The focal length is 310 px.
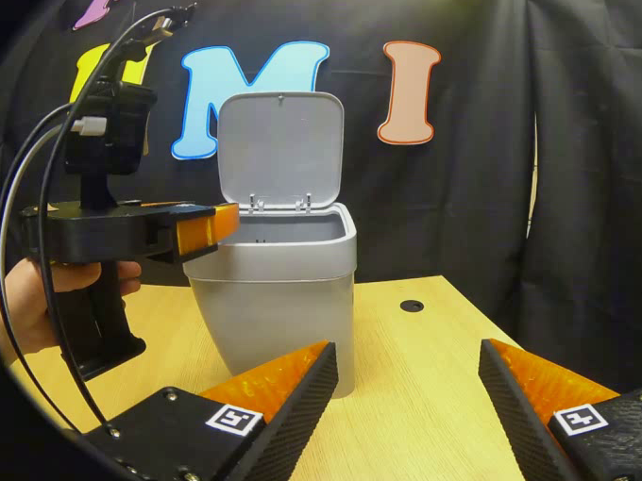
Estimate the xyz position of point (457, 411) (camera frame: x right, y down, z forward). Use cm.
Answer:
(15.8, 26.8, 31.0)

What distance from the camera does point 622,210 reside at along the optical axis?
365 mm

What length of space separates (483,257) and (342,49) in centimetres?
70.8

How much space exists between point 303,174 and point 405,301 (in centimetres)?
38.7

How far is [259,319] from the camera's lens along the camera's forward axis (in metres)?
0.315

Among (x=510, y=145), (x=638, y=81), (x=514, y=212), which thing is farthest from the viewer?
(x=514, y=212)

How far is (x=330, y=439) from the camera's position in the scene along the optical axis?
0.301 metres

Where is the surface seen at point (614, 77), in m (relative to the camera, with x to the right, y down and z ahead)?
(0.581, -0.395, 0.299)

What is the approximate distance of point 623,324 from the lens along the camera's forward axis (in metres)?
0.369

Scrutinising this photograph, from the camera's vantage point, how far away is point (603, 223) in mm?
416

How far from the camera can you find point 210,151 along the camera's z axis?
590mm

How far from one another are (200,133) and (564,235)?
0.858 m

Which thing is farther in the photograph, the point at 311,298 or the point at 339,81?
the point at 339,81

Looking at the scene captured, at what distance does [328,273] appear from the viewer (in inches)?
11.56

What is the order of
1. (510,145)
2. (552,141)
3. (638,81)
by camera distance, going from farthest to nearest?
1. (510,145)
2. (552,141)
3. (638,81)

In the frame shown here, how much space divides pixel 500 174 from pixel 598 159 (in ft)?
0.860

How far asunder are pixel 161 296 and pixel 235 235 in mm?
357

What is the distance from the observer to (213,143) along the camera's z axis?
1.917 feet

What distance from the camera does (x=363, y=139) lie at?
2.041ft

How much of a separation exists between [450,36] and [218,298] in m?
0.786

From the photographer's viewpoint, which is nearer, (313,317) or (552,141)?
(313,317)

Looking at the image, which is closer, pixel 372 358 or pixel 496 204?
pixel 372 358

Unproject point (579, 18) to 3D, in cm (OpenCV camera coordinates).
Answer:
(56.2, -62.5, 30.8)
